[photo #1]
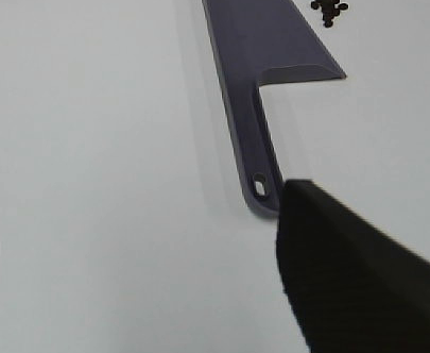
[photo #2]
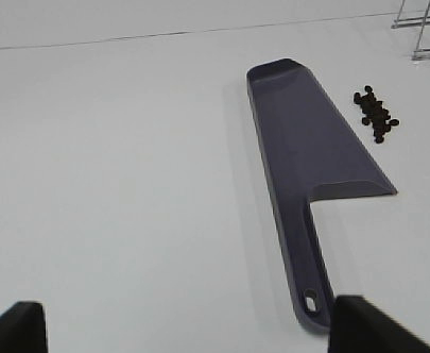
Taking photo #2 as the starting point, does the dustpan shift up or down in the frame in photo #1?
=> Up.
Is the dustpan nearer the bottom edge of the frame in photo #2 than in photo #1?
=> Yes.
